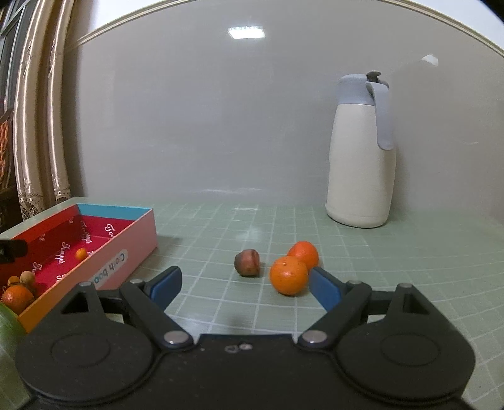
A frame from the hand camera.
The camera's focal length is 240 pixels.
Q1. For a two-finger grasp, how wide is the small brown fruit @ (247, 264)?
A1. ~2.8 cm

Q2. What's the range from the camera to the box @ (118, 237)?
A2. ~22.6 cm

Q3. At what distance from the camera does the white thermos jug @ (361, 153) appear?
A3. ~33.3 cm

